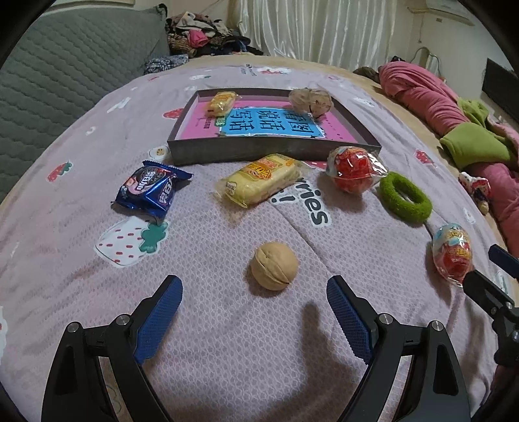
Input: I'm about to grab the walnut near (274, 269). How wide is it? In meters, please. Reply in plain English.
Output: To grasp the walnut near (274, 269), the gripper must open about 0.033 m.
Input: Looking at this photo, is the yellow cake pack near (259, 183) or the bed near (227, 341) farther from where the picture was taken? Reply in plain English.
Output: Between the yellow cake pack near (259, 183) and the bed near (227, 341), the one lying at greater depth is the yellow cake pack.
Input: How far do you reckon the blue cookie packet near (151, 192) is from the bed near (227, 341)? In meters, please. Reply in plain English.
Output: Taking depth into account, the blue cookie packet near (151, 192) and the bed near (227, 341) are 0.144 m apart.
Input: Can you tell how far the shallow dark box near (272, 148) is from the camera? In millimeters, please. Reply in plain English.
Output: The shallow dark box near (272, 148) has a depth from the camera of 240 mm.
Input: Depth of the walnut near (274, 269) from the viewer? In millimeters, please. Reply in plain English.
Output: Measured from the camera, the walnut near (274, 269) is 129 mm away.
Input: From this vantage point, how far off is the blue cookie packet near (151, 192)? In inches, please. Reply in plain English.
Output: The blue cookie packet near (151, 192) lies at roughly 6.7 in from the camera.
